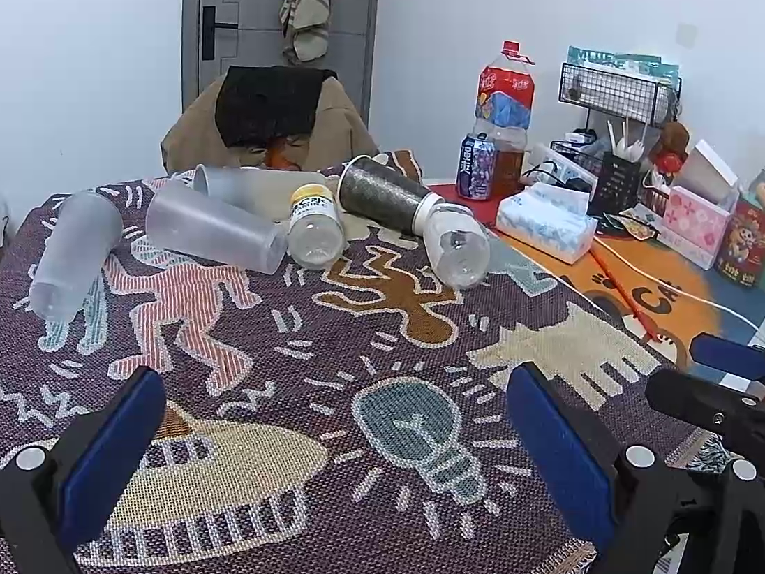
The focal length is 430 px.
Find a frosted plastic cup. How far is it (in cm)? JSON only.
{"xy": [185, 221], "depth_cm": 47.1}
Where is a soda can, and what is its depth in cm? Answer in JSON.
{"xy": [479, 154], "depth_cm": 71.0}
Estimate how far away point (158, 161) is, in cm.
177.2
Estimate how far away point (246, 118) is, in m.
1.12
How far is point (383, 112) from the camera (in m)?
1.95
